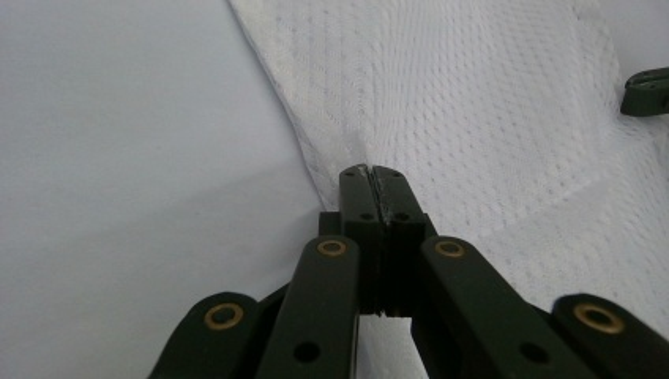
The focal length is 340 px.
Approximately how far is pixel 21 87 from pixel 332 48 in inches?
3.90

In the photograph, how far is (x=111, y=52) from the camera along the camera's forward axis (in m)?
0.104

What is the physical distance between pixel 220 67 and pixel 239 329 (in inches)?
3.69

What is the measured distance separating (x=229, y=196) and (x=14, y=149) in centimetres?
5.4

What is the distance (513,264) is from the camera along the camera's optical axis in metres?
0.143

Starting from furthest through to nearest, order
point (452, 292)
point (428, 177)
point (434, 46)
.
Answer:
point (434, 46)
point (428, 177)
point (452, 292)

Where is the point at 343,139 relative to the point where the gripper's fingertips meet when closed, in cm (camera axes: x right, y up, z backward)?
(-0.7, 1.9, -0.9)

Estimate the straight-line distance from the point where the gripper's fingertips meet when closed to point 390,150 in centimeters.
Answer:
3.3

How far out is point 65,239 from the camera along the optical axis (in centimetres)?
8.5

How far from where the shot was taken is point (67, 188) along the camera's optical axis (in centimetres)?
8.8

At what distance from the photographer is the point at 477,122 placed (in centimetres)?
17.4

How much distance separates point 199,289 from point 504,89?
0.610 feet

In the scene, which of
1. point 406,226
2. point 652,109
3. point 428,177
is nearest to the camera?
point 406,226

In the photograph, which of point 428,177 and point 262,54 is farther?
point 428,177

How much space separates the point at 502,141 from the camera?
0.577 ft

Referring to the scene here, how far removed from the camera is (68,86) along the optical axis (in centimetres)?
9.6

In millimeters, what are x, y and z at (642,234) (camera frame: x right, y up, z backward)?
(181, -26, -199)

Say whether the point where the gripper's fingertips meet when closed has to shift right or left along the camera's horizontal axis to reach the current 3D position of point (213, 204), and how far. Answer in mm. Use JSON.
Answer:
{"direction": "left", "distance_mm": 46}

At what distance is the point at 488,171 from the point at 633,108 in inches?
5.81

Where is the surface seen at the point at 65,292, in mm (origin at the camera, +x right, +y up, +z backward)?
(-65, -25, -81)

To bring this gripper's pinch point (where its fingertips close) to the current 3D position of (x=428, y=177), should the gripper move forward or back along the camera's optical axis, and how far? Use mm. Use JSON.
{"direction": "forward", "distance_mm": 29}

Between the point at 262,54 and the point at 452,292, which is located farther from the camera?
the point at 262,54

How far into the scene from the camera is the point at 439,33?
0.183 m

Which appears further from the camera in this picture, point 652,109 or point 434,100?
point 652,109

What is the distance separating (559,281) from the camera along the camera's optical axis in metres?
0.155

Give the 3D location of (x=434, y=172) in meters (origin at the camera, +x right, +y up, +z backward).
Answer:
(0.042, 0.007, -0.145)

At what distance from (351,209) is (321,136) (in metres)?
0.036
